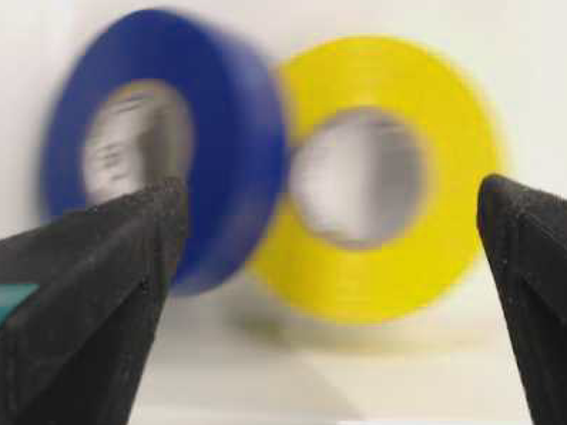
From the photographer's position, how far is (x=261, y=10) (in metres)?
0.258

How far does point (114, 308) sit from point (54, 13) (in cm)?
16.6

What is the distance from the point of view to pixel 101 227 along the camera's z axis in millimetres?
130

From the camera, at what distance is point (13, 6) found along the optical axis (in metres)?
0.264

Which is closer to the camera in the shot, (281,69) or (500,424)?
(500,424)

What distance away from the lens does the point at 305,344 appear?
0.820ft

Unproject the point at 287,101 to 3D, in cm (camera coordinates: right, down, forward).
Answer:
(0.1, -2.9, 23.4)

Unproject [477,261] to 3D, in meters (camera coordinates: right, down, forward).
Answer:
(0.049, 0.012, 0.227)

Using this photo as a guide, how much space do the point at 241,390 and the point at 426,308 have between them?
53 millimetres

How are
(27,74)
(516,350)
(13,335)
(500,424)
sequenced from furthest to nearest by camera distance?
(27,74)
(500,424)
(516,350)
(13,335)

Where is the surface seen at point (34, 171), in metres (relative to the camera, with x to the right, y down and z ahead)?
(-0.073, -0.012, 0.266)

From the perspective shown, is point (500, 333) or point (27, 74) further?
point (27, 74)

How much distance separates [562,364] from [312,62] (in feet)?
0.404

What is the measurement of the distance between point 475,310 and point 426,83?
0.062 metres

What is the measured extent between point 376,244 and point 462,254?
22 mm

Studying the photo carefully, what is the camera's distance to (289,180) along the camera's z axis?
234 millimetres

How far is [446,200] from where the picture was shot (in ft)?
0.740

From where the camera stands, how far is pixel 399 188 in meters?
0.236

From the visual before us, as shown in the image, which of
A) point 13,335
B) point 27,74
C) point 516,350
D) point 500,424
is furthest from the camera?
point 27,74

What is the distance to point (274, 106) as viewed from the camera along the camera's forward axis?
0.225m

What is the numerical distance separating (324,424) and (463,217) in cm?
6.0

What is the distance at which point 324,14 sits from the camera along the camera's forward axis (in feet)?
0.833
